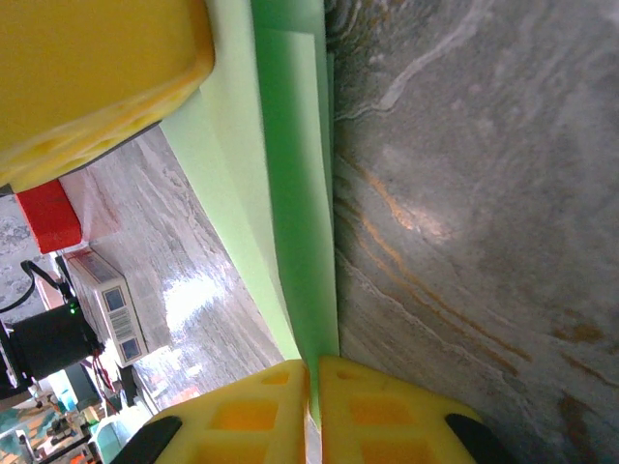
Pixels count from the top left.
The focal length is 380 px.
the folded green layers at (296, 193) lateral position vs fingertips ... Left by 0.4 cm.
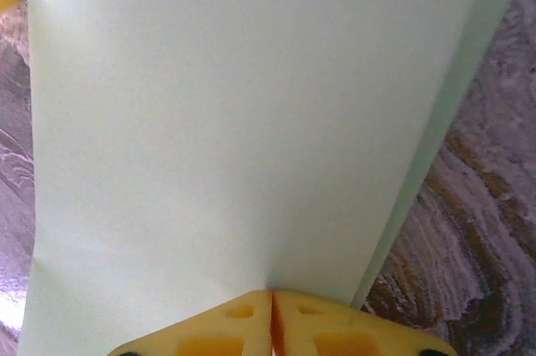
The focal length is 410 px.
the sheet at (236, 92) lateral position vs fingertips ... Left by 0.9 cm.
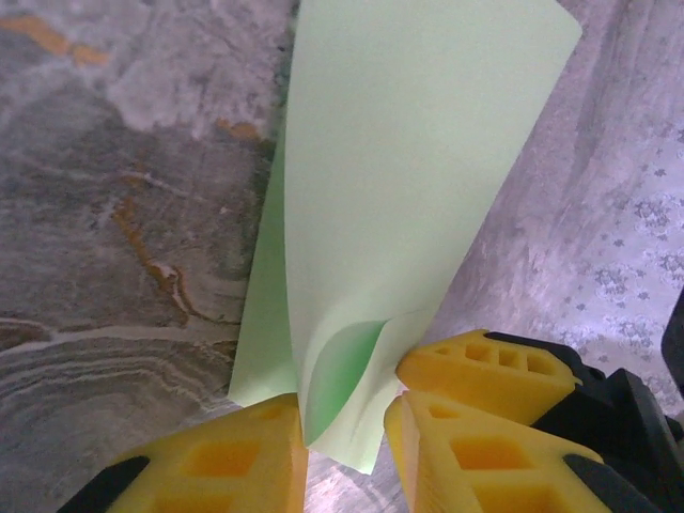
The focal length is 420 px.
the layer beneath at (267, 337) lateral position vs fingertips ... Left by 1.9 cm.
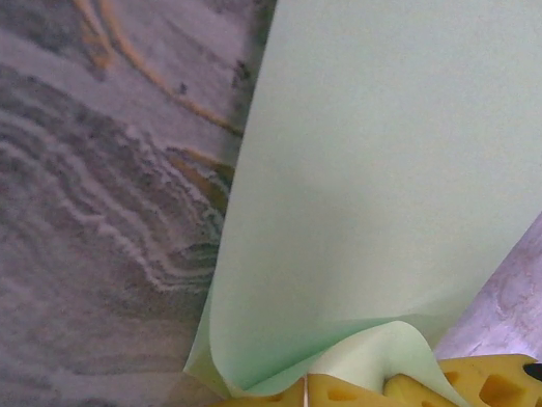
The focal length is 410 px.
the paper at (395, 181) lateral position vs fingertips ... Right by 1.7 cm.
